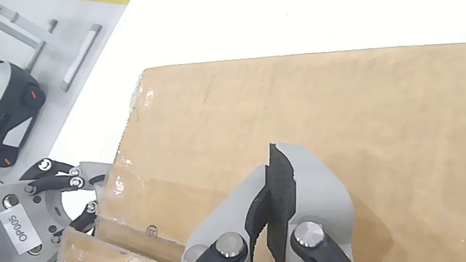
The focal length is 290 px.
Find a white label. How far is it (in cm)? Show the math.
Location: (16, 221)
Edges: (10, 209), (29, 249)
Size in pixels = sqrt((29 - 10)**2 + (249 - 209)**2) = 44 px
Actual size ~ 3.5 cm
Depth = focal length * actual size / size in pixels = 290 * 3.5 / 44 = 23.1 cm
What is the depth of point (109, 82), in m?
0.531
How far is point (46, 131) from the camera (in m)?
1.732
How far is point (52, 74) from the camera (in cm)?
187.9
